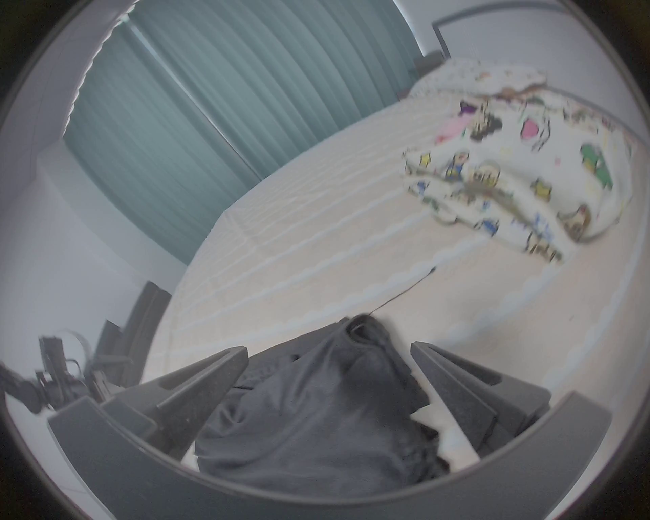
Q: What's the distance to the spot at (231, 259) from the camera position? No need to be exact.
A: Approx. 19in.
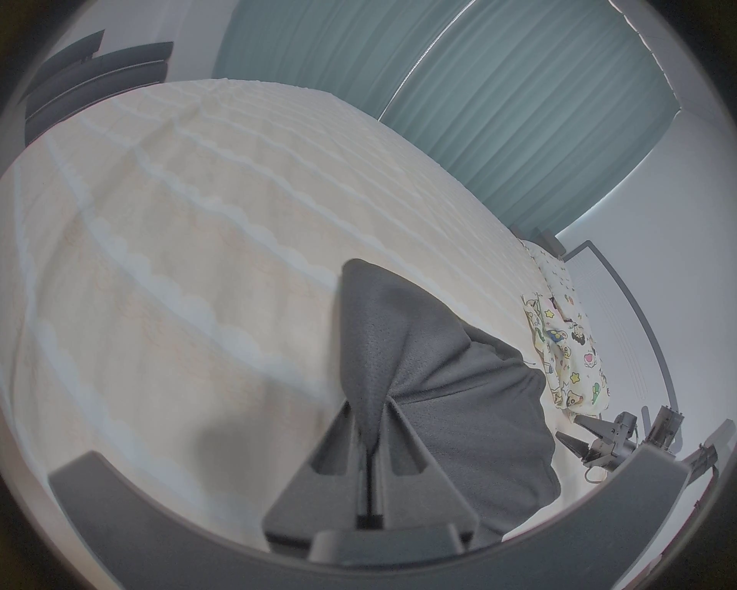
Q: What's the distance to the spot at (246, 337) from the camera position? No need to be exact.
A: Approx. 4in.
